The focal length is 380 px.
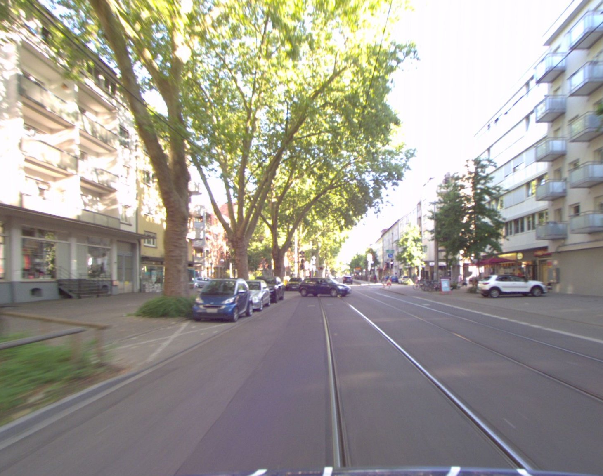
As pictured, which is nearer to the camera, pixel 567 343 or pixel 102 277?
pixel 567 343

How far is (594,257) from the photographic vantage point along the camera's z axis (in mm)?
21317

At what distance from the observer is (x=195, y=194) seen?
46.3m

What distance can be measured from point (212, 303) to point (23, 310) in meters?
10.6

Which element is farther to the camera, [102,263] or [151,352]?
[102,263]

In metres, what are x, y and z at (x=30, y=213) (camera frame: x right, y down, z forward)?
(-13.11, -1.05, 19.69)

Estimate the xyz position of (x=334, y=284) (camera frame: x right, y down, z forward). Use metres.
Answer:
(2.54, 3.51, 27.11)

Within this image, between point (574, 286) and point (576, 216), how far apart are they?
488 cm

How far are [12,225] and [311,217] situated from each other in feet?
103

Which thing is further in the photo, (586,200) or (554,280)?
(554,280)

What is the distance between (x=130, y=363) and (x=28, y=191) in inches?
804

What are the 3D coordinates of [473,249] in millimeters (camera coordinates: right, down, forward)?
(13130, 966, 27637)

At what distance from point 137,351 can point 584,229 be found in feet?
76.0

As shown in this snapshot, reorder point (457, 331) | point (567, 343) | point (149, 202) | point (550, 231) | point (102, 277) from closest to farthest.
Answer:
point (567, 343) < point (457, 331) < point (550, 231) < point (102, 277) < point (149, 202)

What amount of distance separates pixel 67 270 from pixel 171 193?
14458 millimetres

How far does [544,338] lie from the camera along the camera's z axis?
29.4 ft

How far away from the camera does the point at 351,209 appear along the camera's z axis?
45488mm

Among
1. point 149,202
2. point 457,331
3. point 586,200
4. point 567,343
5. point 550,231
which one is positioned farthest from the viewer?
point 149,202

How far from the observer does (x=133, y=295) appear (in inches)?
1106

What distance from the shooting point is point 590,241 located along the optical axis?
840 inches

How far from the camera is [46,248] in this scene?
77.8 ft

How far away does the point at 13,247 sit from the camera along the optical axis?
66.9ft

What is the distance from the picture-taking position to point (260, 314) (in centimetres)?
1657
